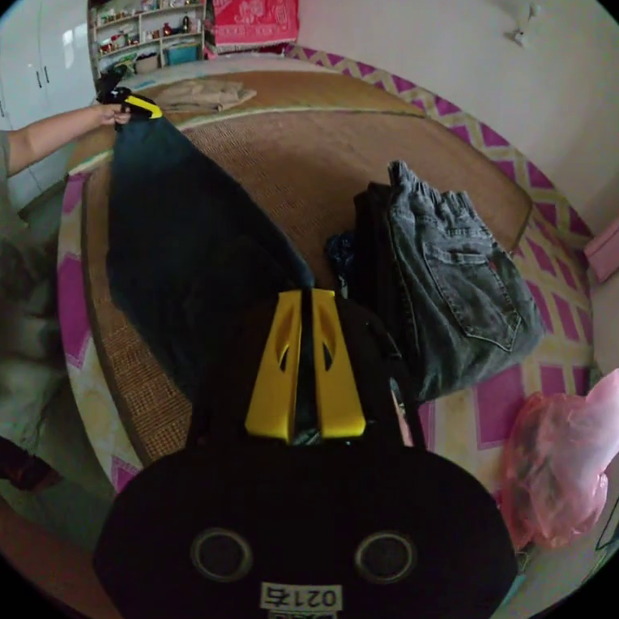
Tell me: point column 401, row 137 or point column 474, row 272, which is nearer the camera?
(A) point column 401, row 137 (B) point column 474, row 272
B
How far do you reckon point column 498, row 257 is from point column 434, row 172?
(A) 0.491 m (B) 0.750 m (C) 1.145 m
A
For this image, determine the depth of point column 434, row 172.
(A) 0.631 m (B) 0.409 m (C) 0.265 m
A
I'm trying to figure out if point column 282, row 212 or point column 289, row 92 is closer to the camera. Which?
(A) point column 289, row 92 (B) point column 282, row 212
B
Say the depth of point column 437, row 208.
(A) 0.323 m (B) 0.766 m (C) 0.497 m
A
